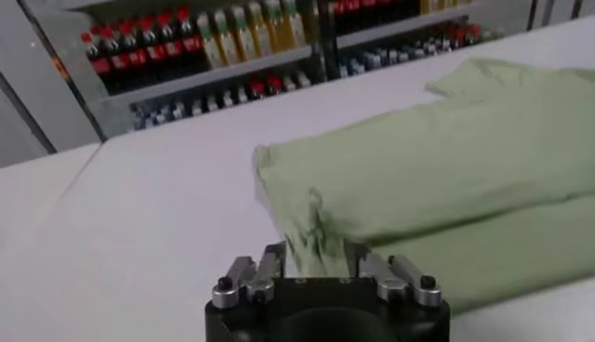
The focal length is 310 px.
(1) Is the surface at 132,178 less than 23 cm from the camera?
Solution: No.
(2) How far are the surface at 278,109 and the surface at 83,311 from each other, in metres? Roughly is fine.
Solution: About 0.44 m, straight-line.
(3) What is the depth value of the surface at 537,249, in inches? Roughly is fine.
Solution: I'd say 10 in.
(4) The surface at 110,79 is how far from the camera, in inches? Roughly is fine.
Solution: Close to 48 in.
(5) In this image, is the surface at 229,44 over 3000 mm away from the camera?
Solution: No.
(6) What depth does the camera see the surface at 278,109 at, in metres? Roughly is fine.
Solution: Its depth is about 0.61 m.
